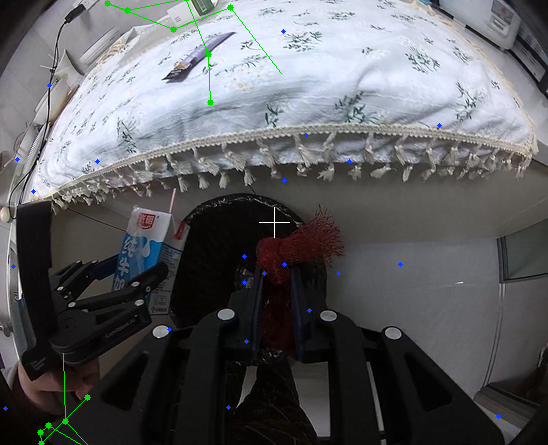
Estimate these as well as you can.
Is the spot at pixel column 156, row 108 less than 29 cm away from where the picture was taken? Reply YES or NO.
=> YES
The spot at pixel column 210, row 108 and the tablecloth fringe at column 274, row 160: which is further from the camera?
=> the tablecloth fringe at column 274, row 160
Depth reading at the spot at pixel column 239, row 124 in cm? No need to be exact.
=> around 15 cm
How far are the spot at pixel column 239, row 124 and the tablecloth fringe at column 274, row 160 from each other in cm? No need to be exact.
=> around 5 cm
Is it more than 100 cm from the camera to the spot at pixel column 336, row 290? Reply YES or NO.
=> NO
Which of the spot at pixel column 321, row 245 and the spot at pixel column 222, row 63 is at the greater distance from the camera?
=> the spot at pixel column 222, row 63
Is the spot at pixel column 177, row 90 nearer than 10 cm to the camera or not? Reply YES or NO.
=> NO
